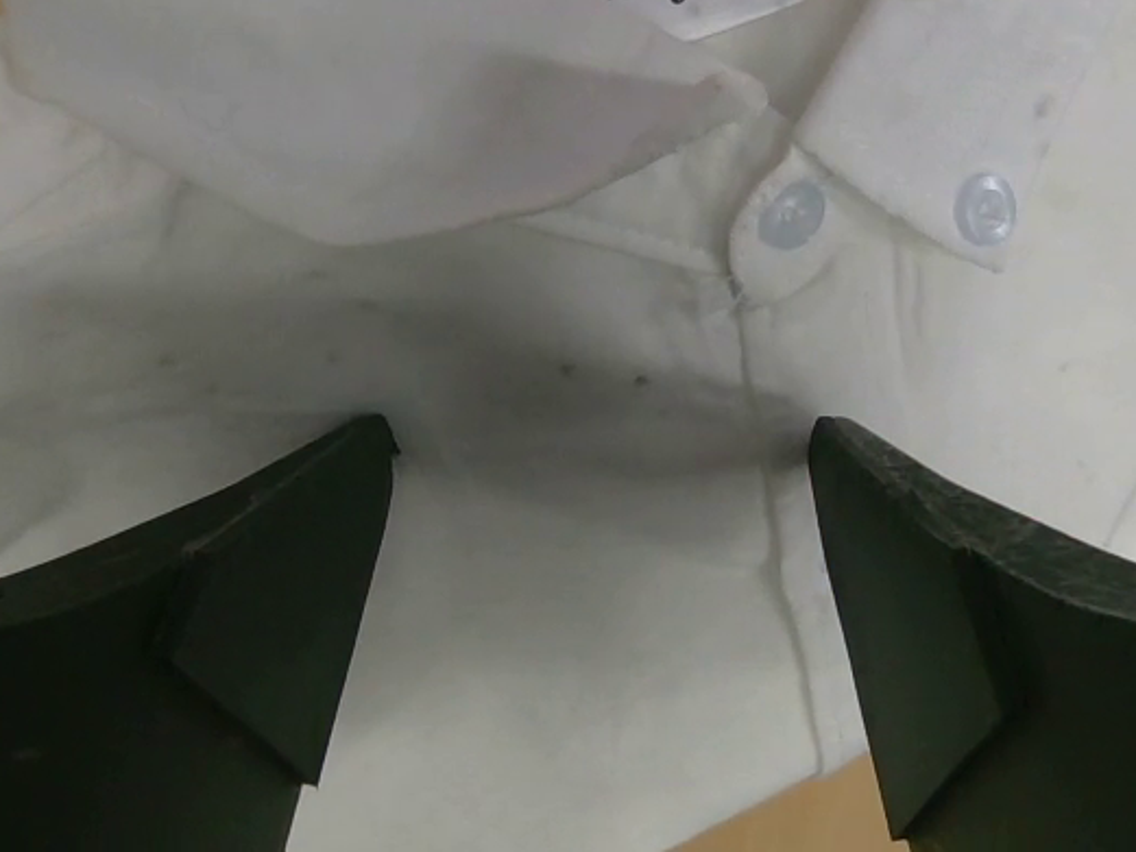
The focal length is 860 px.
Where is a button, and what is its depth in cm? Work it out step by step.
Position in the image: (792, 218)
Edge pixels: (766, 245), (821, 189)
Span in the image = √((821 − 766)² + (245 − 189)²) = 78 px
True span ≈ 1.3 cm
Depth = focal length × true span / span in the image = 860 × 1.3 / 78 = 14.3 cm
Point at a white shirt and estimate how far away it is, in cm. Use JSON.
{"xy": [336, 160], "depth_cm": 11.8}
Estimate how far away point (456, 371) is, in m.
0.140
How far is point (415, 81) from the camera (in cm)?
11.7
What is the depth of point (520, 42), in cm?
11.9
